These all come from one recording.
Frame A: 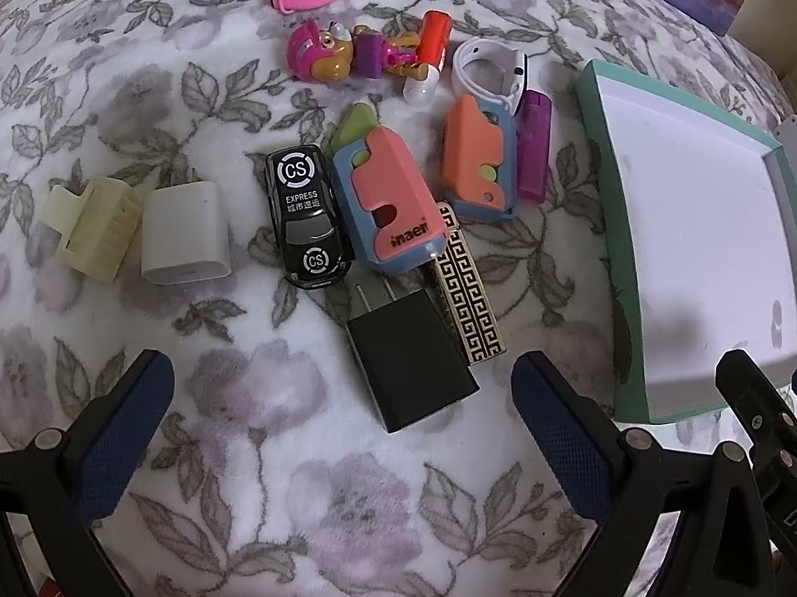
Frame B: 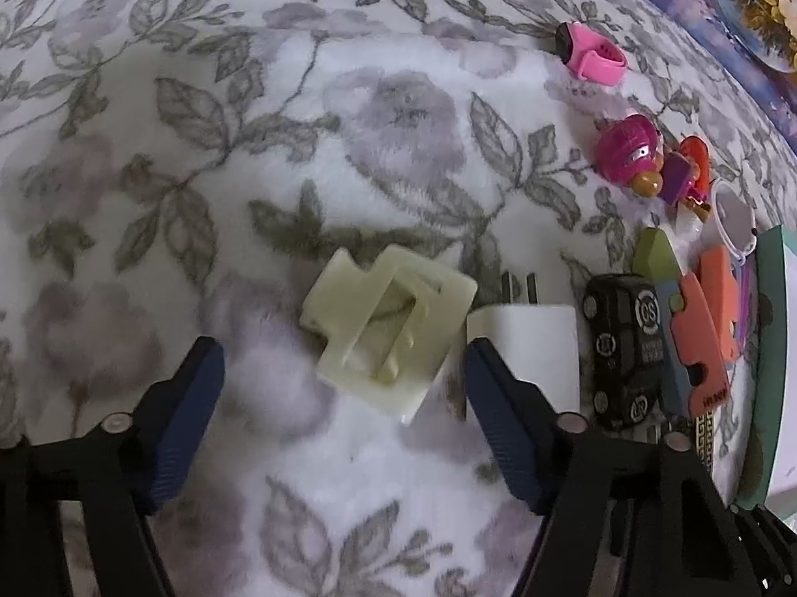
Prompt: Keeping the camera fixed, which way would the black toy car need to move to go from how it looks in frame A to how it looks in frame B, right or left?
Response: right

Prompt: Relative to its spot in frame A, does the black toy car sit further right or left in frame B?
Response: right

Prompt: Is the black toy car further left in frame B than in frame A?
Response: no

